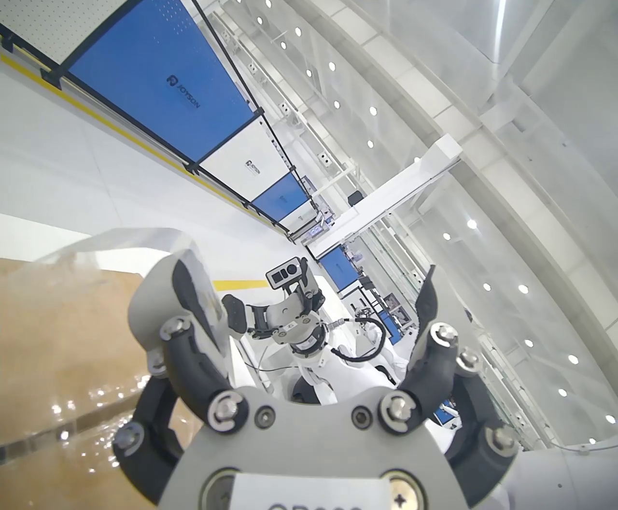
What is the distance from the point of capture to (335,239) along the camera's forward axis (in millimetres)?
6219

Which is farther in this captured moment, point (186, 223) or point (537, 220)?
point (537, 220)

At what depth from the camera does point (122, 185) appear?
60.26 inches

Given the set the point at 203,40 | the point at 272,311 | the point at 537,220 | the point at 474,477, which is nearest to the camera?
the point at 474,477

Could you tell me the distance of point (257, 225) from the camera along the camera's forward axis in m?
4.051

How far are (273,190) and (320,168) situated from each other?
307.3 cm

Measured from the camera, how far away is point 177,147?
2.431 metres

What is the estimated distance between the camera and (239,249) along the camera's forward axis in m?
2.732

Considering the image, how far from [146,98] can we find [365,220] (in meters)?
5.021

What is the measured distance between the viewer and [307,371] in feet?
1.254

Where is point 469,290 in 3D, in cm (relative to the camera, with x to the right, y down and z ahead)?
(469.7, 107.2, 690.1)

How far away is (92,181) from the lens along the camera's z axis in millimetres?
1298

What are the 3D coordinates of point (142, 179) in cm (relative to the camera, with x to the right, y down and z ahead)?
(-139.3, -61.0, 180.0)

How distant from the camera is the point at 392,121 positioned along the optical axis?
6652mm

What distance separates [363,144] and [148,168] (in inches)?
257.87

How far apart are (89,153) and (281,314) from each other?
1.928m

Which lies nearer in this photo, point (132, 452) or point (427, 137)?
point (132, 452)

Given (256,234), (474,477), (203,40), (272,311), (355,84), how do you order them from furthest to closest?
(355,84) → (256,234) → (203,40) → (272,311) → (474,477)

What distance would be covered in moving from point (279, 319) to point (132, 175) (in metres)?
2.054

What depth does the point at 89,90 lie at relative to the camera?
160.4 centimetres

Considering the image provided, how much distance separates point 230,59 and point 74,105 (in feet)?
4.191

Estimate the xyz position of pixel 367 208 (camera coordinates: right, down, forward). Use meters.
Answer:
(1.379, -1.215, 6.026)

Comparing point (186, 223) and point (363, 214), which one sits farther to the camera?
point (363, 214)
